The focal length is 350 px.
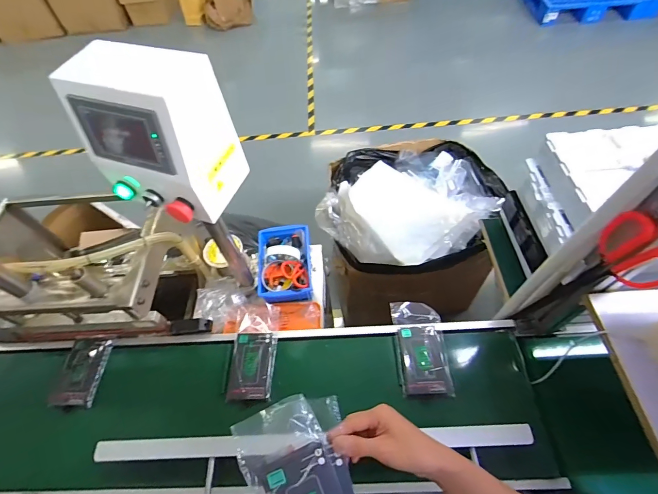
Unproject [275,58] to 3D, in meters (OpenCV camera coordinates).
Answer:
(-0.395, -1.386, 2.562)

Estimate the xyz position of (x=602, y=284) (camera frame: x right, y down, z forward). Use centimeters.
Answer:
(43.9, 6.0, 55.9)

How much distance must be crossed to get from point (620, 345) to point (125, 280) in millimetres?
862

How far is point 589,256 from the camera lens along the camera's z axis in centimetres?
56.5

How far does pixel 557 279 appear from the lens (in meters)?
0.659

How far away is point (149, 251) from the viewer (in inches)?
26.18

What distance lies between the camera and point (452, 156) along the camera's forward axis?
128.8 cm

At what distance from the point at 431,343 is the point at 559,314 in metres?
0.261

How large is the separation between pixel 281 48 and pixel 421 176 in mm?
1853

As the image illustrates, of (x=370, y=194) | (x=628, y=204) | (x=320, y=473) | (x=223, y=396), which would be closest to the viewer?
(x=320, y=473)

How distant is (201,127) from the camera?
45.7cm

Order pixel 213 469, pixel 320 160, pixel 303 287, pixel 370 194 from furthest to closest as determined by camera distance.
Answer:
pixel 320 160 → pixel 370 194 → pixel 303 287 → pixel 213 469

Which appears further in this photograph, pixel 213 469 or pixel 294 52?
pixel 294 52

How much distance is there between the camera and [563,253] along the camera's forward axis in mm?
618

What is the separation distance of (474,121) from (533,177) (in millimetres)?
1587

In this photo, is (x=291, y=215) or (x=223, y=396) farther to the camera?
(x=291, y=215)

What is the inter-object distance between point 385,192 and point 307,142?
1.296 m

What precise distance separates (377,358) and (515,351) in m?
0.282

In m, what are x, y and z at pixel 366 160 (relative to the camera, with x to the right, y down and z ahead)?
(0.140, -0.329, 1.317)

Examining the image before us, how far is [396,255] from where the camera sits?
107.7 centimetres

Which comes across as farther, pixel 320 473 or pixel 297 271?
pixel 297 271

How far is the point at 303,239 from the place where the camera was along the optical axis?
91.6cm

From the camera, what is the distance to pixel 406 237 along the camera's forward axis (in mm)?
1077
